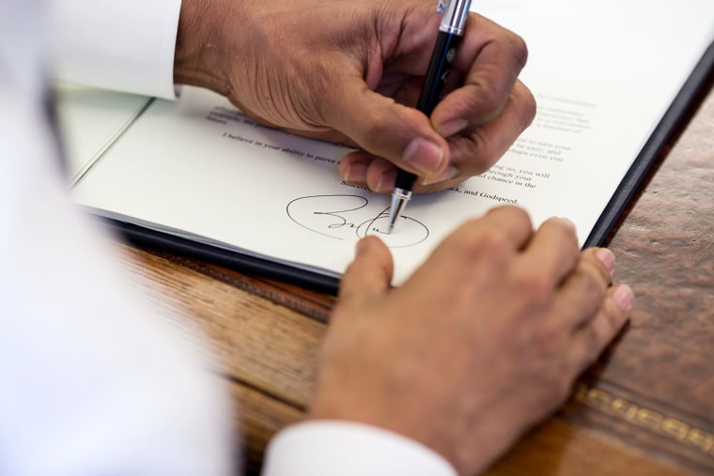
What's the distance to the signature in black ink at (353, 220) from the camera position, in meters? Estimated at 0.528 m.
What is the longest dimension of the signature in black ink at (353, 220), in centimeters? It's 7.3 cm long.
